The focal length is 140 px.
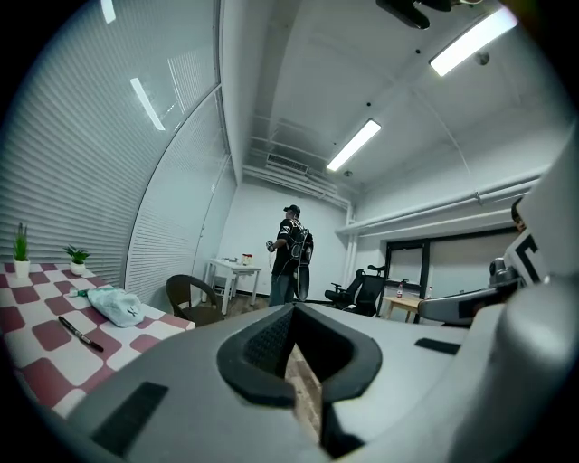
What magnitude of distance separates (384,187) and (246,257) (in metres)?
3.191

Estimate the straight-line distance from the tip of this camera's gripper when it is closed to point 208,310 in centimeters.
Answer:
141.9

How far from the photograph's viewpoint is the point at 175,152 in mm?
714

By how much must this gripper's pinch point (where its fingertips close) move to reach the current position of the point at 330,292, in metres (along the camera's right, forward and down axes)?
(0.779, 2.465, 1.158)

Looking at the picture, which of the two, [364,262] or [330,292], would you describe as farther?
[364,262]

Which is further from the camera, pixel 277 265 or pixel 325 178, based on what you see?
pixel 325 178

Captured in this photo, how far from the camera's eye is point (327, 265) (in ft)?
10.838

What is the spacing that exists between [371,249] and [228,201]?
315.7cm

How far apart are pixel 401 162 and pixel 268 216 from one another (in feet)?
9.957

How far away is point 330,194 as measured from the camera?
3.136 metres

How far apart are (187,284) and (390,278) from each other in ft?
11.020

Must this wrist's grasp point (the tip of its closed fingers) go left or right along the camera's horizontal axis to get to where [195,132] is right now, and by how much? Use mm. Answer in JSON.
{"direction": "left", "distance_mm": 801}

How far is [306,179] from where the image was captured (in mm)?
2945

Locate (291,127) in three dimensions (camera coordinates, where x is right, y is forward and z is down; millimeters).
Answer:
(2, 2196, -1974)

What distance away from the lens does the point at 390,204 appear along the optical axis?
238.0 centimetres

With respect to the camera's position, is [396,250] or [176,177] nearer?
[176,177]

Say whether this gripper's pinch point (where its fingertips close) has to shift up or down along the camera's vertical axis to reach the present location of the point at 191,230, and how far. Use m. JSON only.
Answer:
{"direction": "up", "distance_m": 0.082}

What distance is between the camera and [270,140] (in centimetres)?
226.7

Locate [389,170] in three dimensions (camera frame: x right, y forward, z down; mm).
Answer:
(2097, 2414, -1340)

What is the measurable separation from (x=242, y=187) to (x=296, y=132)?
1645 millimetres

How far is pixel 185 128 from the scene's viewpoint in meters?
0.692

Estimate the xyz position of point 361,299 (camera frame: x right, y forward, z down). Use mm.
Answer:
(1167, 2009, 1125)

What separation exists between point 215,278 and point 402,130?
4.124 m

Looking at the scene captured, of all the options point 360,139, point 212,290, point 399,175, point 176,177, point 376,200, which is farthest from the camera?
point 376,200

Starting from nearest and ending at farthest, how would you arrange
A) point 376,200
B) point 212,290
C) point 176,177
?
point 176,177
point 212,290
point 376,200

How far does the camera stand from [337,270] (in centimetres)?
335.8

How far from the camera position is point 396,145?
1.800 metres
